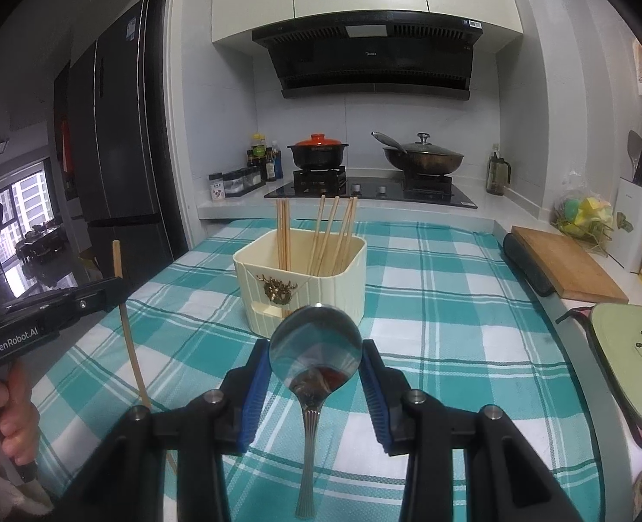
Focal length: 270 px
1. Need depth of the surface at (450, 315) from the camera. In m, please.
0.391 metres
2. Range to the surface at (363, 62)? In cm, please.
88.5 centimetres
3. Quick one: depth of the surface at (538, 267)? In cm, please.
38.4 centimetres
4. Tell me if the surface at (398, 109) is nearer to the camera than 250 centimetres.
yep
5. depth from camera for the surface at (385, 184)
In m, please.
1.035 metres
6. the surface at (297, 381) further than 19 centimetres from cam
nope
